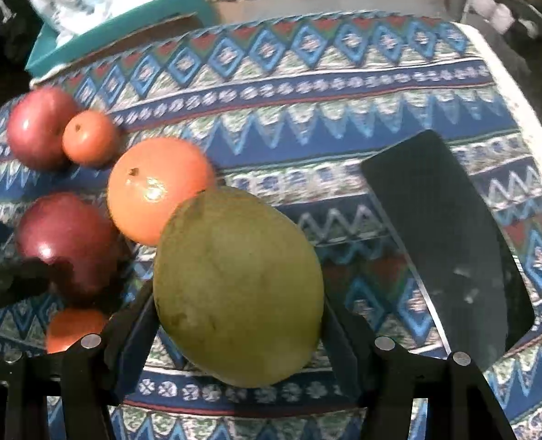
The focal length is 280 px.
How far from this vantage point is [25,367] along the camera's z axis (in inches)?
1.97

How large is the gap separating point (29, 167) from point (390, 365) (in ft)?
0.860

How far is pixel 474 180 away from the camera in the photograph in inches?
6.26

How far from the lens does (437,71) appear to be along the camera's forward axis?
187mm

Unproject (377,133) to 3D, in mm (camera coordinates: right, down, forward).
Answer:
(78, -62, 188)

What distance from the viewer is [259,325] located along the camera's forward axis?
0.264 feet

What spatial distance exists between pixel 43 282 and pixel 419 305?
20.3 centimetres

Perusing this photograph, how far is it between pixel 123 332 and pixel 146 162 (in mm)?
94

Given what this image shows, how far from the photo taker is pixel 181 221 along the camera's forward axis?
0.097 meters

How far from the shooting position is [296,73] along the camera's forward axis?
0.669ft

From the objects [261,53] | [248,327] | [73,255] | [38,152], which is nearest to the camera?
[248,327]

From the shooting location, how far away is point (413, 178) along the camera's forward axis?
0.167 m

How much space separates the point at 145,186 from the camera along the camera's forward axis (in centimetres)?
13.5

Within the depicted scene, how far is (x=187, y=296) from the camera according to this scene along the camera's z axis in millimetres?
83

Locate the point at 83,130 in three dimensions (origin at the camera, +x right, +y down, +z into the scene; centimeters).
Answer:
(-13.5, -6.6, 16.6)

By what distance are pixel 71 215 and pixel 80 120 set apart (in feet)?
0.274

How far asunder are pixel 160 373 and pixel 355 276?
0.430 ft

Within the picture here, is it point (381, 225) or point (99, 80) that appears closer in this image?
point (381, 225)

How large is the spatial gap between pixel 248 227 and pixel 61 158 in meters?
0.187

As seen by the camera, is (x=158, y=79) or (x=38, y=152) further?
(x=158, y=79)

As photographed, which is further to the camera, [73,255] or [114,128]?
[114,128]

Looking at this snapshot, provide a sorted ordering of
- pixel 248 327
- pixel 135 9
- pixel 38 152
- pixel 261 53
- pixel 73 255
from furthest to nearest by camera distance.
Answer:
pixel 135 9 > pixel 261 53 > pixel 38 152 > pixel 73 255 > pixel 248 327

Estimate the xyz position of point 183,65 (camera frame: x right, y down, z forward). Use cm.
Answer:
(-7.1, -13.2, 20.8)
